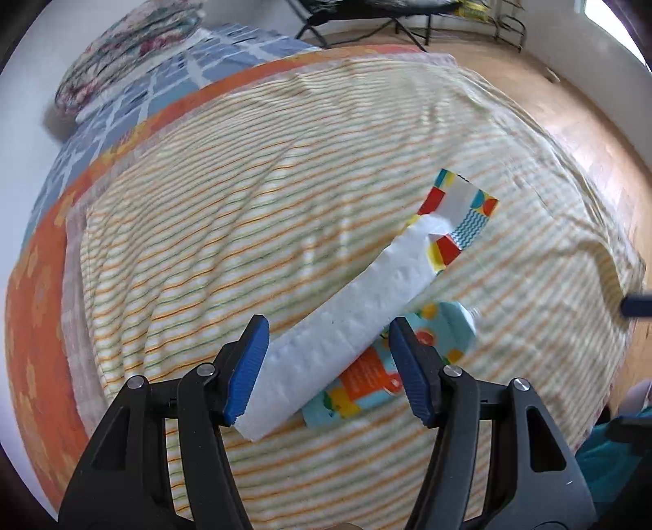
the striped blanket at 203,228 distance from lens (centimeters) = 16.6
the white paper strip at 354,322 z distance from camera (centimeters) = 11.7
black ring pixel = No black ring visible
